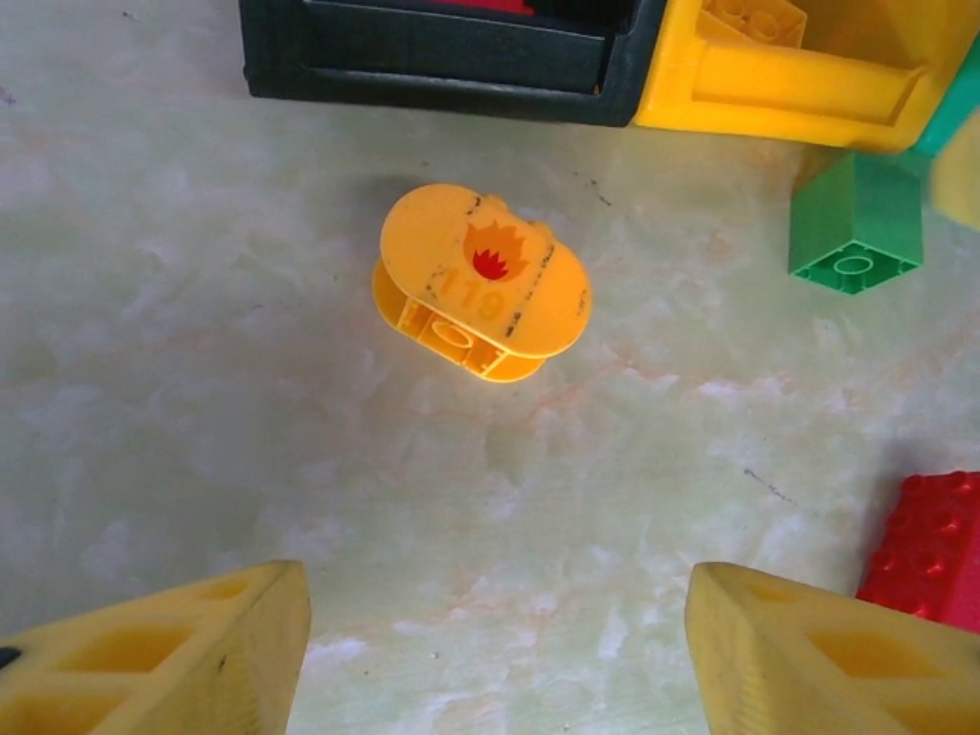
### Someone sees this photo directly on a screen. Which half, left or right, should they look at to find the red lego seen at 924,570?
right

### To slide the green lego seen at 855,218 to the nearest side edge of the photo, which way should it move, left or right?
right

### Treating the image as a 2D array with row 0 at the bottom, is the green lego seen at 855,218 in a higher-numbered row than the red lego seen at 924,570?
yes

